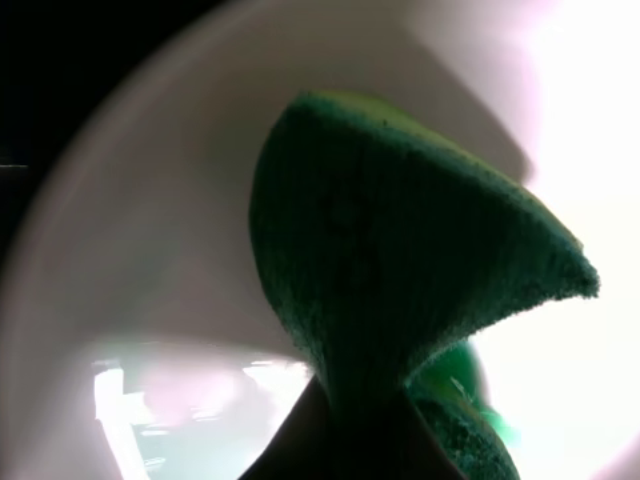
- distance camera the green sponge seen at 391,254
Use centimetres.
= 7.8
- Does the white plate seen at 618,134 fall at a range of less than 8 centimeters from the camera?
= no
- Is the spot at pixel 23,246 at a shallower depth than the spot at pixel 578,419?
= yes
- What's the camera's distance to the spot at pixel 347,398, in centimetres?
= 7.7
- please estimate depth for the spot at pixel 567,114
Use centimetres.
= 9.9
- depth of the spot at pixel 108,107
Use centimetres.
= 8.4
- So how far away from us is the spot at pixel 407,419 in this picture, in centimetres?
= 6.9
